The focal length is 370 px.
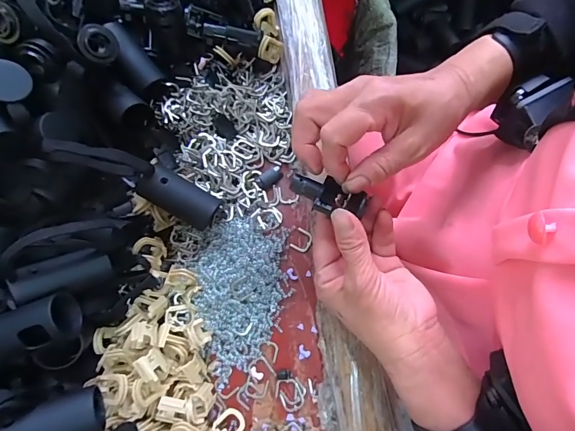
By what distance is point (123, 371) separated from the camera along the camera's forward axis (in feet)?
1.015

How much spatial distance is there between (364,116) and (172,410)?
25.9 cm

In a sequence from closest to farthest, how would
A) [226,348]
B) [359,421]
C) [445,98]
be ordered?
[445,98] → [359,421] → [226,348]

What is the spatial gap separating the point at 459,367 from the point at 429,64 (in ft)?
1.773

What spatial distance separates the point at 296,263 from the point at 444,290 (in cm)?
12.8

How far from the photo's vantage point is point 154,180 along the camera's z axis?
30.5cm

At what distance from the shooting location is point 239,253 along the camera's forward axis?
0.326 meters

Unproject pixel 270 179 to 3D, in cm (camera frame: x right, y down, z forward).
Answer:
(-1.5, -3.4, 34.7)

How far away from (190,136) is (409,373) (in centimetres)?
26.5

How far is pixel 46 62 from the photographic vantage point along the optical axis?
0.287m

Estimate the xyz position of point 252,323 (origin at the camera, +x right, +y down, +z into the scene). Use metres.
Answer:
(-0.029, 0.093, 0.323)

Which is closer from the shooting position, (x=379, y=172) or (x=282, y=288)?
(x=379, y=172)

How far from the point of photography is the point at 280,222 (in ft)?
1.115

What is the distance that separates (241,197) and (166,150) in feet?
0.259

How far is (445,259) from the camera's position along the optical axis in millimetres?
290

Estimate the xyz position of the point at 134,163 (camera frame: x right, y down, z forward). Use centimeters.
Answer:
(-11.3, -3.9, 29.0)

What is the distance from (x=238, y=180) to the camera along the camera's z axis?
13.63 inches

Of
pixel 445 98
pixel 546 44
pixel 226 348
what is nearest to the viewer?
pixel 445 98

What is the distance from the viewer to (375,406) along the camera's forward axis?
0.292 metres

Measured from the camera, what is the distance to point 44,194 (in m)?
0.297

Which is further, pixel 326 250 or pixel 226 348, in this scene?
pixel 226 348

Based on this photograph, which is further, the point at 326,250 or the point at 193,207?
the point at 193,207

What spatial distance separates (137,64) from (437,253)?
30.3 centimetres
